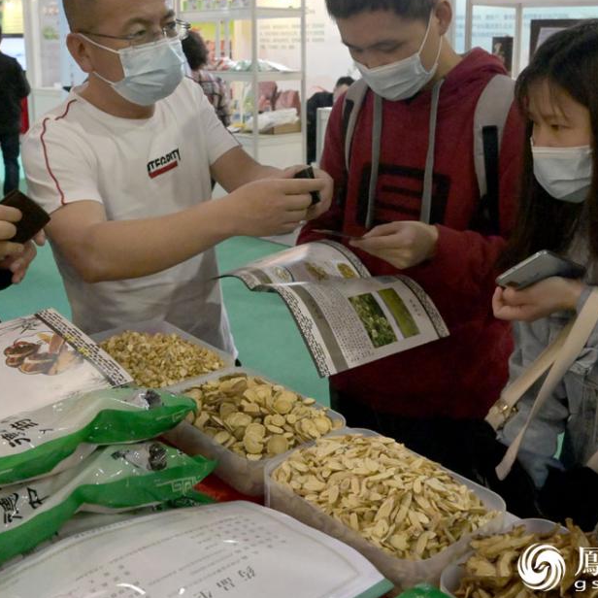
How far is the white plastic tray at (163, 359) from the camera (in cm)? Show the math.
Edge pixels: (92, 336), (235, 367)
Real span ≈ 28.6 cm
Apparent span = √((235 - 92)² + (367 - 336)²) = 146 px
Focal length ≈ 790 px
Depth = focal length × real span / apparent span = 790 × 28.6 / 146 = 154.8 cm
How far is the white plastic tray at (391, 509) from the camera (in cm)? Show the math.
Edge pixels: (265, 468), (517, 520)
Real span ≈ 29.1 cm
Apparent span = √((517 - 265)² + (520 - 468)²) = 257 px
Depth = focal length × real span / apparent span = 790 × 29.1 / 257 = 89.5 cm
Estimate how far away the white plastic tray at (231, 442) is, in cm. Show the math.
Edge pixels: (164, 439), (343, 423)
Real span ≈ 24.7 cm
Apparent span = √((343 - 164)² + (439 - 423)²) = 180 px
Depth = focal length × real span / apparent span = 790 × 24.7 / 180 = 108.4 cm
